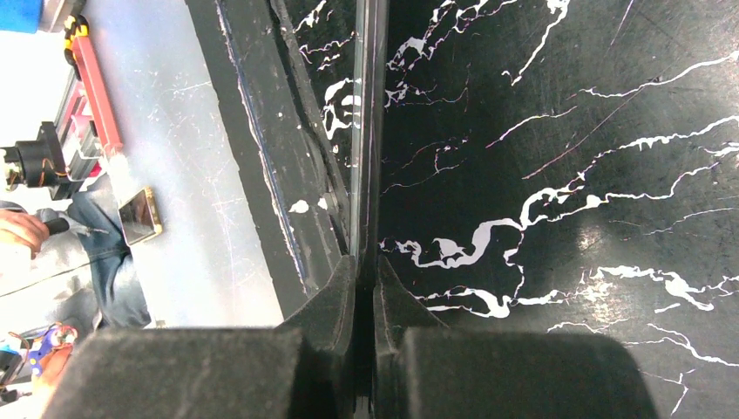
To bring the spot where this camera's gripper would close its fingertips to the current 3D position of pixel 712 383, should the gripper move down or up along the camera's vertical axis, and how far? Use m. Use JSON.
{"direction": "down", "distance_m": 0.064}

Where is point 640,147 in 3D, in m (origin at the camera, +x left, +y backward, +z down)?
(-0.134, -0.185, -0.032)

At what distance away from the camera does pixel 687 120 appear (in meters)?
0.17

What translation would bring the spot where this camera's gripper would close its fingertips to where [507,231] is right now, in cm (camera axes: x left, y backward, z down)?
(-8.8, -8.7, -0.8)

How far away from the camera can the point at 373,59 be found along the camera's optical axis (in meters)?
0.09

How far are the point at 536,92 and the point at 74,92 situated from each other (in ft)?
2.84

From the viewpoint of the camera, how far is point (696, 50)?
166 millimetres

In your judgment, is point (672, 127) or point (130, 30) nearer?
point (672, 127)

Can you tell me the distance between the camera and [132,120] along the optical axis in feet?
1.99

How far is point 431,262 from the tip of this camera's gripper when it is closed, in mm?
138

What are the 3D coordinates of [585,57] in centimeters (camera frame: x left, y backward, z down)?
(-11.1, -19.3, -8.0)

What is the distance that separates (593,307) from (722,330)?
53mm

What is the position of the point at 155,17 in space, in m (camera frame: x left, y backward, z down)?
(0.282, -0.491, -0.257)

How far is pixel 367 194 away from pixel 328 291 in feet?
0.09

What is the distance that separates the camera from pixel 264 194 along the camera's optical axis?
0.40 metres

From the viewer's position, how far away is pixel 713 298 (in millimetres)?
177

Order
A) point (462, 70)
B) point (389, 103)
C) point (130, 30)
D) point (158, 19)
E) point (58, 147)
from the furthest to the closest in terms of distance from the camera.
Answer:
point (58, 147)
point (130, 30)
point (158, 19)
point (389, 103)
point (462, 70)

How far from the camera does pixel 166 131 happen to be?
1.743ft

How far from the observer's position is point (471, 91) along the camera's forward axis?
0.23 m

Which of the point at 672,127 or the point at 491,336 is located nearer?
the point at 491,336

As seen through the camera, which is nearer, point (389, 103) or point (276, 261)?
point (389, 103)

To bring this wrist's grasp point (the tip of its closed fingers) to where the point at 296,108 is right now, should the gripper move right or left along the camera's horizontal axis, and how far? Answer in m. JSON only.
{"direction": "left", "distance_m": 0.066}

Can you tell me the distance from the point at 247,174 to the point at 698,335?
39.1 centimetres

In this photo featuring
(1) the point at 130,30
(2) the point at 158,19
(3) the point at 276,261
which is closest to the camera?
(3) the point at 276,261

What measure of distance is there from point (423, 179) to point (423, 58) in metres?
0.08

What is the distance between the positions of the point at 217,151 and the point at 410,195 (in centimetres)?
27.7

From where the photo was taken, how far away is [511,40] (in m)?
0.21
